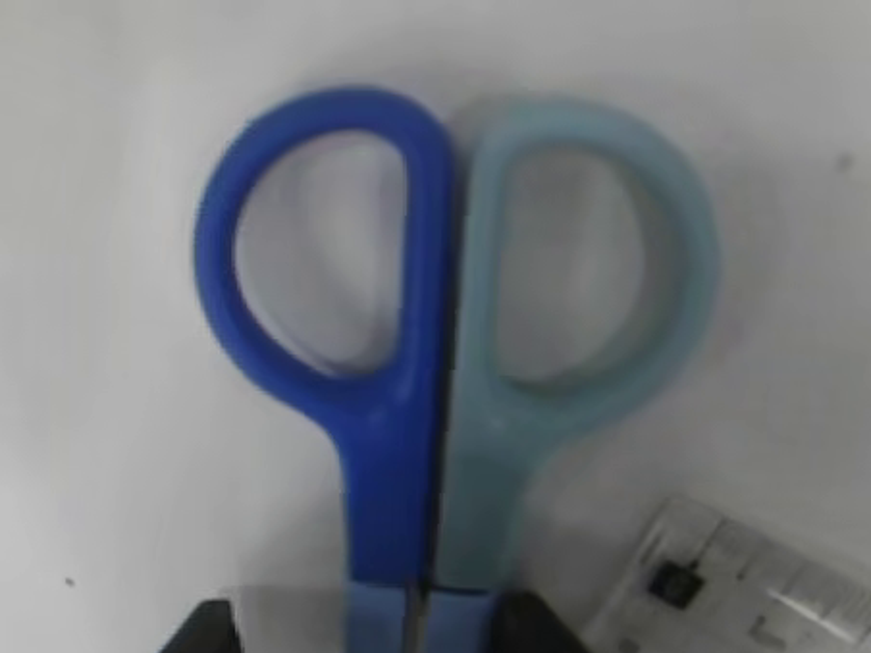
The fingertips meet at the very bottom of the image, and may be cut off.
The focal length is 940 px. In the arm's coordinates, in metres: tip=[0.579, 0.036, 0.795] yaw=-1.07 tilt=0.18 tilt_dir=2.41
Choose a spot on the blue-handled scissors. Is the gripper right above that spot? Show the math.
Blue-handled scissors: at (424, 482)
Going straight down, the gripper lands at: (361, 624)
Offset right in the picture ≈ 0.008 m
Offset up in the picture ≈ 0.024 m
Picture right, in the arm's axes = (cos(yaw), sin(yaw)) = (cos(-1.07), sin(-1.07)) = (0.480, -0.877)
Picture up, in the arm's axes = (-sin(yaw), cos(yaw)) = (0.877, 0.480)
Move = offset right × picture right + offset up × picture up = 0.008 × (0.480, -0.877) + 0.024 × (0.877, 0.480) = (0.025, 0.005) m
New position = tip + move = (0.579, 0.036) + (0.025, 0.005) = (0.604, 0.041) m
Length of the move = √(0.025² + 0.005²) = 0.025 m
Lined up (within 0.02 m)? 0.025 ≥ 0.02, so no
